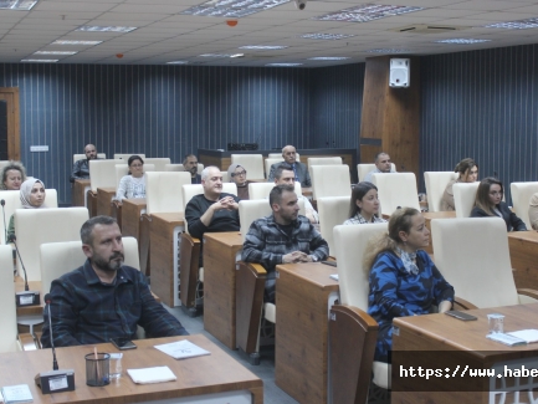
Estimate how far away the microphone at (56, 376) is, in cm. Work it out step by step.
Edges: (48, 294), (53, 392)
Real size parallel to the image plane ≈ 33.1 cm
Size in pixels = √((53 − 48)² + (392 − 294)²) = 98 px
Focal length ≈ 810 px
Depth = focal length × real size / size in pixels = 810 × 33.1 / 98 = 273.6 cm
